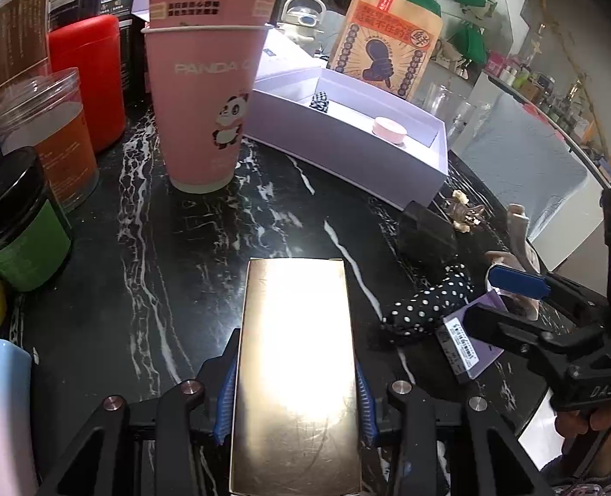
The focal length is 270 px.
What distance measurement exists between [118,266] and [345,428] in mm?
162

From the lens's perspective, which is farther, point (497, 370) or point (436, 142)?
point (436, 142)

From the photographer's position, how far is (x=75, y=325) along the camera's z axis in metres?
0.11

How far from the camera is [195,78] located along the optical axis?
0.395ft

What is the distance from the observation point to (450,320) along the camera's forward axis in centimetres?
16.1

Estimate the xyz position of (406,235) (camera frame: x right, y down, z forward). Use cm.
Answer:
(7.7, -1.0, 19.3)

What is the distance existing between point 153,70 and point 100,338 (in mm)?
164

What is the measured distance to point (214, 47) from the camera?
0.11 metres

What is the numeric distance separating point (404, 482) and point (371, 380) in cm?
4.2

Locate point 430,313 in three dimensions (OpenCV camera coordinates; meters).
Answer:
(0.079, 0.040, 0.152)

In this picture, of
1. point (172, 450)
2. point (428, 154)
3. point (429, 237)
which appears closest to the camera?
point (172, 450)

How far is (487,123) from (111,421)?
3.621 feet

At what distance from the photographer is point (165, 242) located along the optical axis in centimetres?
16.5

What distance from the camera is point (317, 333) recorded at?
97mm

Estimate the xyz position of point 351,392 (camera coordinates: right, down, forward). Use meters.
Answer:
(0.017, 0.050, 0.083)

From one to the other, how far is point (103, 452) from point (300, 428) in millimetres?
62

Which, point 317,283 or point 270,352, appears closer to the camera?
point 270,352

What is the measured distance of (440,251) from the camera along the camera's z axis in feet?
0.61

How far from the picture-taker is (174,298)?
0.469 ft

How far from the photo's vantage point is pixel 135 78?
0.27 m

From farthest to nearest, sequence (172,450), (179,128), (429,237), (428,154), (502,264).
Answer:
(428,154), (502,264), (429,237), (179,128), (172,450)

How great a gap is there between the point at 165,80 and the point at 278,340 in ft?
0.51

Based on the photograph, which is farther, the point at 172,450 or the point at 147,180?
the point at 147,180
